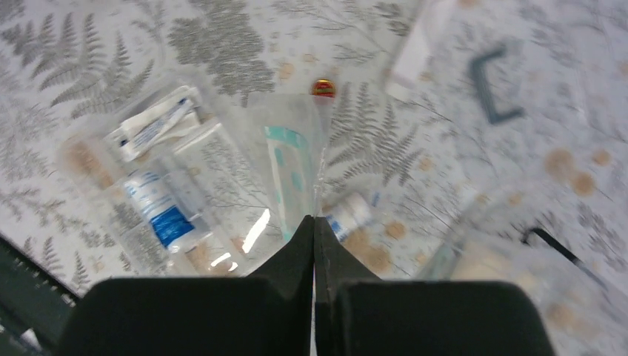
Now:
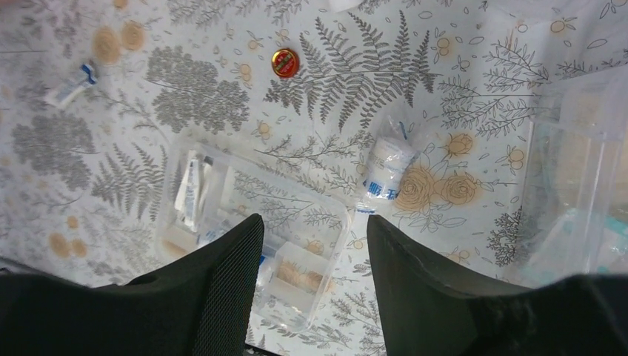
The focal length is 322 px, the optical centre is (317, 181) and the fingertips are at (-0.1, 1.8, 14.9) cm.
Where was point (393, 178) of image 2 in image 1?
[351, 228]
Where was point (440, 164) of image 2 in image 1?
[376, 235]
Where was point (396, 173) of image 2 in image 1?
[356, 225]
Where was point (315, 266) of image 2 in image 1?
[231, 261]
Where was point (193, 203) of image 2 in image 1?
[152, 137]
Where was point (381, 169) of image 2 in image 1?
[349, 217]
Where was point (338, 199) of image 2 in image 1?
[293, 218]
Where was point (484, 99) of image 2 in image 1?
[426, 211]
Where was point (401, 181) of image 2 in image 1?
[354, 233]
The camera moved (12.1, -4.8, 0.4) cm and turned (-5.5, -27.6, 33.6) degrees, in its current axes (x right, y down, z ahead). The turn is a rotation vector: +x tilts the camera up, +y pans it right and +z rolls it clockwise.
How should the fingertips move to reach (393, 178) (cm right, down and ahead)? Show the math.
In image 1: (351, 228)
Lens distortion: small
Corrected for the turn = (351, 228) rotated by (5.5, 27.6, -33.6) degrees = (537, 121)
Shift in x = 537 - 393 = 144 px
Pixels from centre = 537 - 317 = 220 px
Depth = (focal length * move right - pixels from centre * move ahead) / shift = (322 * 12.1 - 220 * 0.4) / 144 = (3896.2 - 88) / 144 = 3808.2 / 144 = 26.4 cm
Right of the camera = (x - centre x) * depth / focal length = (393 - 317) * 26.4 / 322 = 6.2 cm
Down from the camera = (y - centre y) * depth / focal length = (178 - 181) * 26.4 / 322 = -0.2 cm
From the fingertips = (right, down, depth) - fingertips = (6.2, -0.2, 26.4) - (-0.1, 1.8, 14.9) = (6.3, -2.0, 11.5) cm
Would the fingertips close on that exact spot? no
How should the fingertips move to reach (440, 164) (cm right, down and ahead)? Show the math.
In image 1: (376, 235)
Lens distortion: small
Corrected for the turn = (376, 235) rotated by (5.5, 27.6, -33.6) degrees = (575, 110)
Shift in x = 575 - 440 = 135 px
Pixels from centre = 575 - 317 = 258 px
Depth = (focal length * move right - pixels from centre * move ahead) / shift = (322 * 12.1 - 258 * 0.4) / 135 = (3896.2 - 103.2) / 135 = 3793 / 135 = 28.1 cm
Right of the camera = (x - centre x) * depth / focal length = (440 - 317) * 28.1 / 322 = 10.7 cm
Down from the camera = (y - centre y) * depth / focal length = (164 - 181) * 28.1 / 322 = -1.5 cm
From the fingertips = (right, down, depth) - fingertips = (10.7, -1.5, 28.1) - (-0.1, 1.8, 14.9) = (10.8, -3.3, 13.2) cm
Would the fingertips close on that exact spot? no
